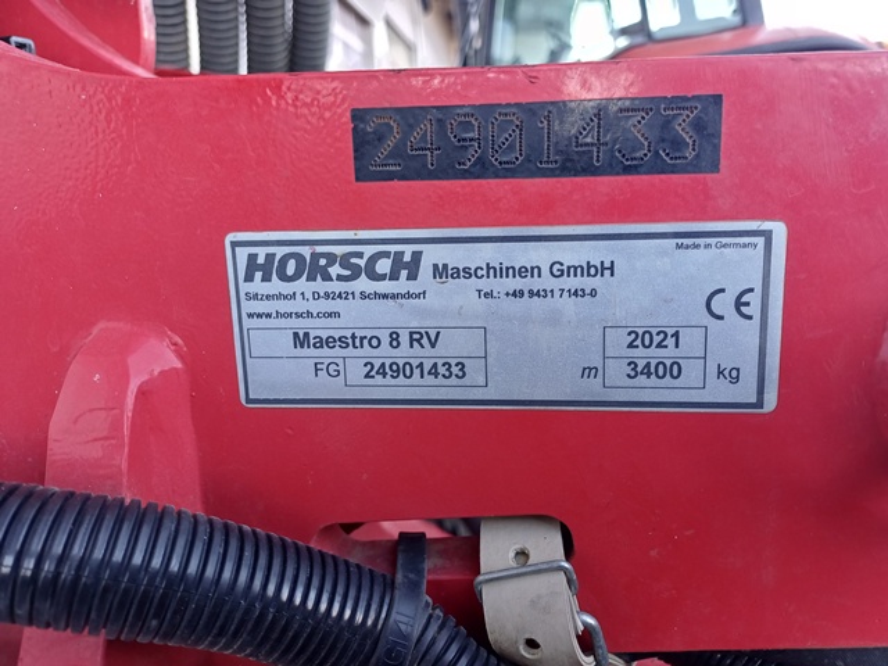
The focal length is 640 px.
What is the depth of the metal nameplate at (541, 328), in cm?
15.4
